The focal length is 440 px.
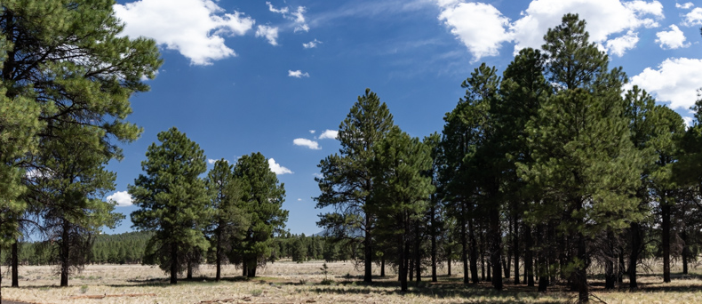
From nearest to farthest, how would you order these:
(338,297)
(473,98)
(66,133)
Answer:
(66,133) → (338,297) → (473,98)

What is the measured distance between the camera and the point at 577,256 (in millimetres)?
17595

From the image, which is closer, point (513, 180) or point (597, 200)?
point (597, 200)

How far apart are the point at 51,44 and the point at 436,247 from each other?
27.4m

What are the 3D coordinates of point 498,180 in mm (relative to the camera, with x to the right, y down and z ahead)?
(8397, 1602, 25759)

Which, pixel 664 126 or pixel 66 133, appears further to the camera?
pixel 664 126

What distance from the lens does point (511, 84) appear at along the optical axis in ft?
80.3

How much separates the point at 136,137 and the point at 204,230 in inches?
1090

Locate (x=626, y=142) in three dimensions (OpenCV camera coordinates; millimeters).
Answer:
(10977, -379, 18221)

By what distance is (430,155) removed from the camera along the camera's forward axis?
30.2 m

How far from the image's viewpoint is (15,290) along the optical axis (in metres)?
22.9

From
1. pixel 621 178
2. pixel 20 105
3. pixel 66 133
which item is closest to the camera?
pixel 20 105

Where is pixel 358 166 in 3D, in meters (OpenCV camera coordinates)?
(0.50, 1.05, 31.40)

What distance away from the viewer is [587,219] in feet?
56.2

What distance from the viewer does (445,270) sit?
6681 centimetres

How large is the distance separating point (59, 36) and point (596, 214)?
18.3m

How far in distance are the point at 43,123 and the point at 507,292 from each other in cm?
2297

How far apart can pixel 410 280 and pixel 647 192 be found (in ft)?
53.7

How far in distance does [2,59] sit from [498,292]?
23.5 metres

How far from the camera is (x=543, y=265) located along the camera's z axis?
18163 millimetres

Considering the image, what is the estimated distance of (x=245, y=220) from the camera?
37.3 meters

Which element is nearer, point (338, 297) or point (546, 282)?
point (338, 297)

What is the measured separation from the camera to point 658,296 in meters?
19.9
